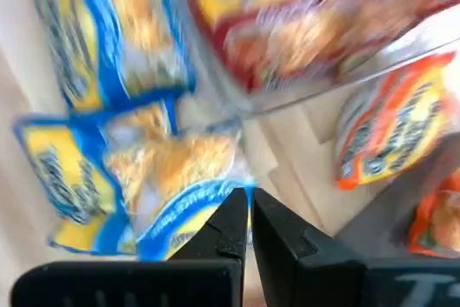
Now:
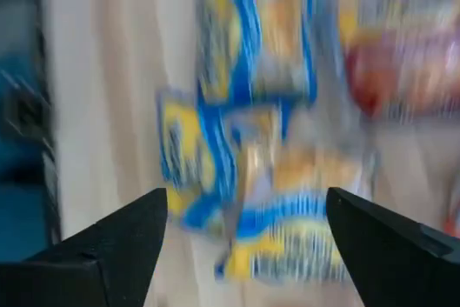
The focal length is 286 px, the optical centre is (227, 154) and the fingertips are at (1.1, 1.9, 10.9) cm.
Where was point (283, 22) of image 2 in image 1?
[144, 9]
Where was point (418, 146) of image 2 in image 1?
[301, 106]
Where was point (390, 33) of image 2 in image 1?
[254, 9]
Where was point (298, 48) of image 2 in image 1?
[165, 34]
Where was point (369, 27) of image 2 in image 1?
[231, 3]
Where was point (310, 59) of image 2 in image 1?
[181, 43]
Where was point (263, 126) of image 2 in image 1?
[148, 125]
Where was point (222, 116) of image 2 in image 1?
[101, 128]
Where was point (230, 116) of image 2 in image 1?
[110, 125]
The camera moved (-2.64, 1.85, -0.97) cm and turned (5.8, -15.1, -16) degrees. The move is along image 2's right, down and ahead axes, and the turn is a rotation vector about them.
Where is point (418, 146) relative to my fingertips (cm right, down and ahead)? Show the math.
In image 1: (301, 106)
Lens distortion: small, but there's too little parallax to triangulate reliably
Estimated depth ≈ 24.7 cm
Right of the camera ≈ 16.7 cm
Down from the camera ≈ -0.7 cm
From the fingertips = (right, down, depth) - fingertips = (16.7, -0.7, 24.7) - (1.1, 1.9, 10.9) = (15.6, -2.6, 13.8) cm
Would the fingertips close on that exact spot? no
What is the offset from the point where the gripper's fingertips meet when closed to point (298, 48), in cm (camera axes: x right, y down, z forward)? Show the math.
In image 1: (165, 34)
Lens distortion: small
Corrected for the turn = (165, 34) rotated by (-5.8, 15.1, 16) degrees = (271, 66)
Parallax in x = 271 - 298 = -27 px
Pixels from centre = 271 - 227 = 44 px
Depth = (focal length × move right - pixels from centre × move ahead) / parallax = (286 × (-2.64) - 44 × (-0.97)) / (-27) = (-755.04 - (-42.68)) / (-27) = -712.36 / (-27) = 26.4 cm
Right of the camera = (x - centre x) × depth / focal length = (298 - 227) × 26.4 / 286 = 6.6 cm
Down from the camera = (y - centre y) × depth / focal length = (48 - 154) × 26.4 / 286 = -9.8 cm
From the fingertips = (right, down, depth) - fingertips = (6.6, -9.8, 26.4) - (1.1, 1.9, 10.9) = (5.5, -11.7, 15.5) cm
Would the fingertips close on that exact spot? no
